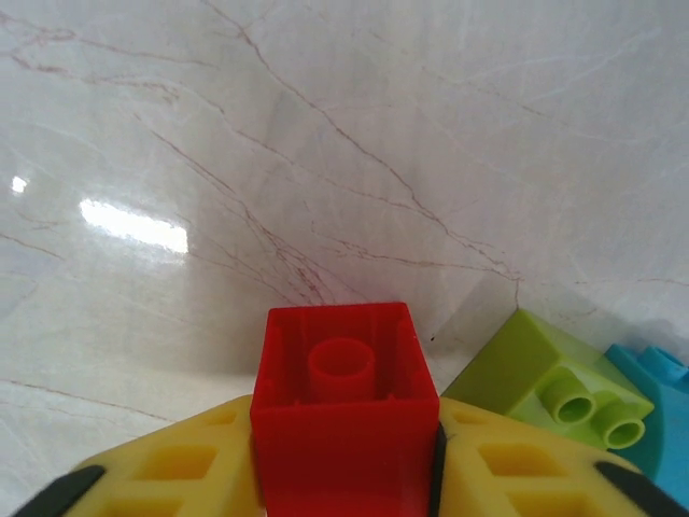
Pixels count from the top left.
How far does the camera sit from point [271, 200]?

approximately 3.3 inches

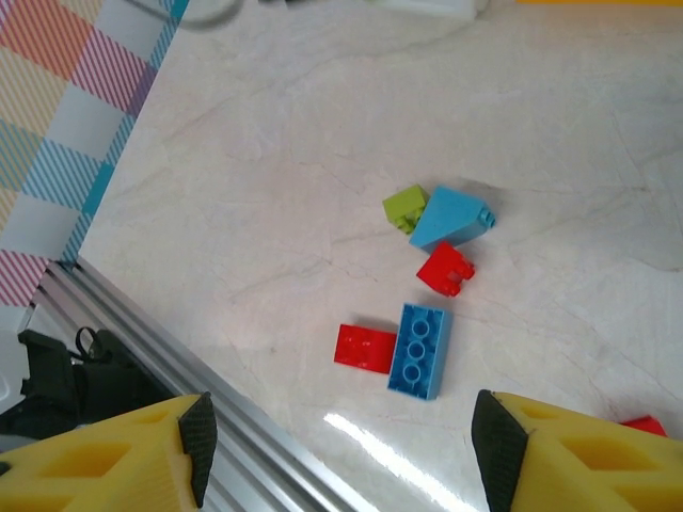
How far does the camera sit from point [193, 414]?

approximately 3.2 inches

